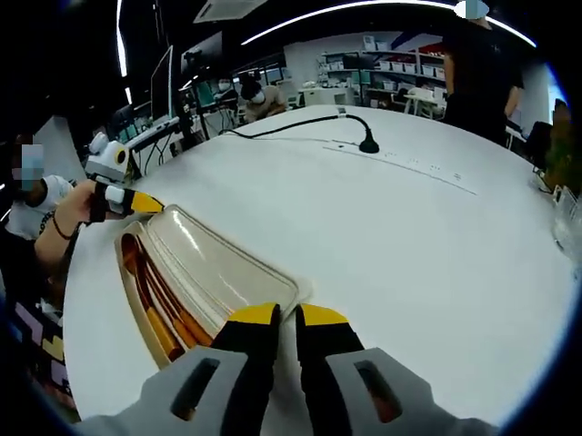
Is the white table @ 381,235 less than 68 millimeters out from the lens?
no
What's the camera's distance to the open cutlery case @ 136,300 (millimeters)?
I'd estimate 131 millimeters.
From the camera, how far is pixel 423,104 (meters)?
Roughly 2.25 meters.
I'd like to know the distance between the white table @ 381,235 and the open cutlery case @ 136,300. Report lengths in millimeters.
Roughly 244 millimeters.
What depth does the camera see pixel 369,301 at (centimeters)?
Somewhere near 12 centimeters.
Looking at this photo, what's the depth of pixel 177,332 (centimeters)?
Maybe 10 centimeters.
